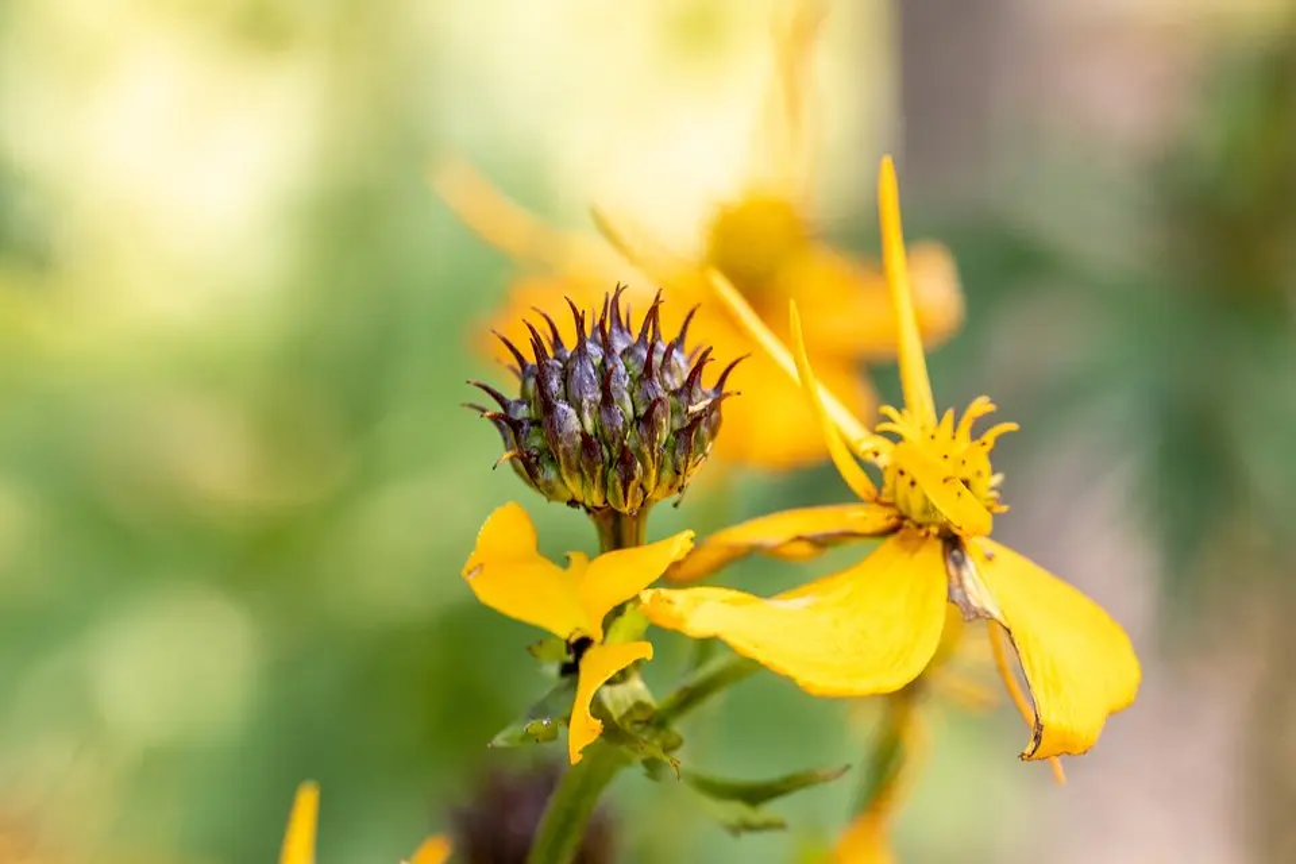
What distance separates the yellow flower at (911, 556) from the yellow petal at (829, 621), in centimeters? 1.2 cm
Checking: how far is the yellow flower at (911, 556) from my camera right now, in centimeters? 12.3 cm
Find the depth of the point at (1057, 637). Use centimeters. 11.7 cm
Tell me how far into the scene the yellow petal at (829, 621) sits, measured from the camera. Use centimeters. 11.3 cm
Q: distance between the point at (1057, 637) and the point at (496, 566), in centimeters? 3.6 cm
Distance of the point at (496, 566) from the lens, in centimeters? 10.7 cm
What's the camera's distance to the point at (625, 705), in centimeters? 10.9 cm
